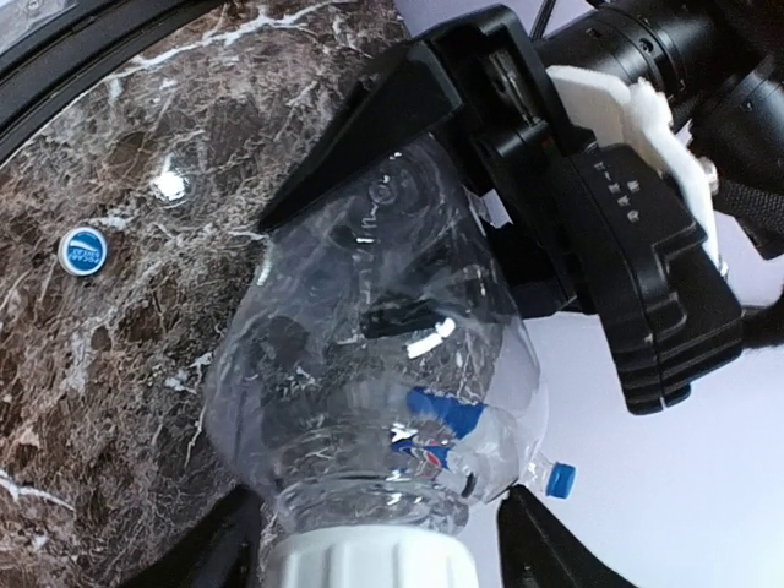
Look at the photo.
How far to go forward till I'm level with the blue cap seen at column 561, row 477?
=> 14.7 cm.
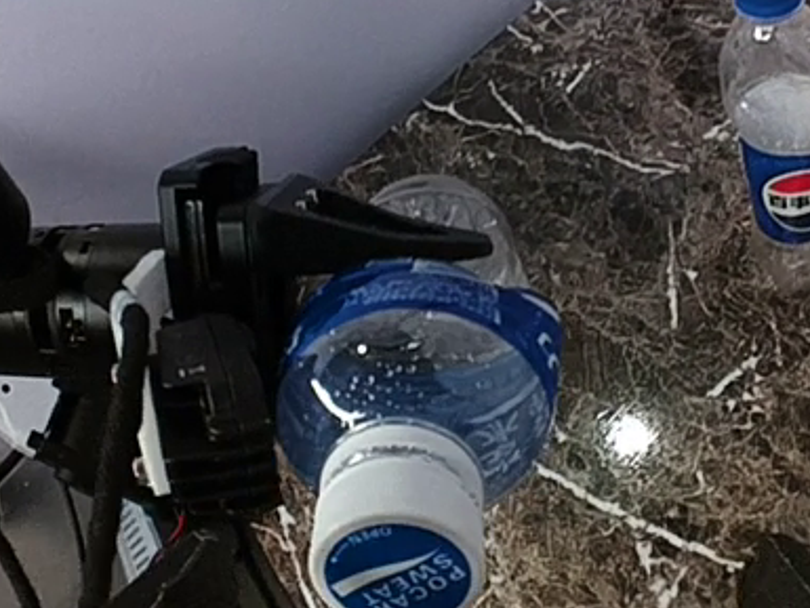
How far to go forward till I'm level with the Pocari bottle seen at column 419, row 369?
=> 6.3 cm.
